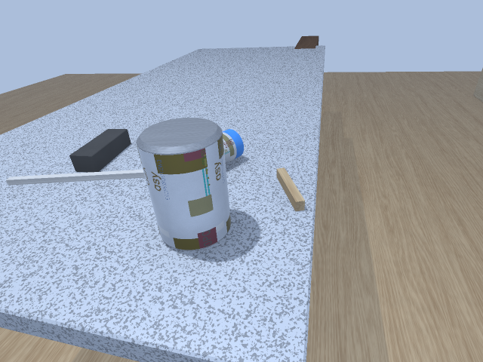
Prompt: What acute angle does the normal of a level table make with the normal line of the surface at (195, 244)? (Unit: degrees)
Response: 90

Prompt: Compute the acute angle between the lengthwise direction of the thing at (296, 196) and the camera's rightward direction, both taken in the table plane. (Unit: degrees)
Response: 80

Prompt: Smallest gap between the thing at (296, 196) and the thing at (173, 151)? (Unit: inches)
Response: 2.9

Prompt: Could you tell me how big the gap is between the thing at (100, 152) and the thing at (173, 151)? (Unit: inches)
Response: 6.8

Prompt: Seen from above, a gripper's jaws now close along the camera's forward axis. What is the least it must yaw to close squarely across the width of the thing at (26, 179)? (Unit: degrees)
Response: 1

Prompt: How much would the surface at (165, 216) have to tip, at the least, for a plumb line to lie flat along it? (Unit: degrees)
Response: 0

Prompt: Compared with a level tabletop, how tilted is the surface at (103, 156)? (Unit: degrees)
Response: 90

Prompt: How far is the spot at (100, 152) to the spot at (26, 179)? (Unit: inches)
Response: 4.0

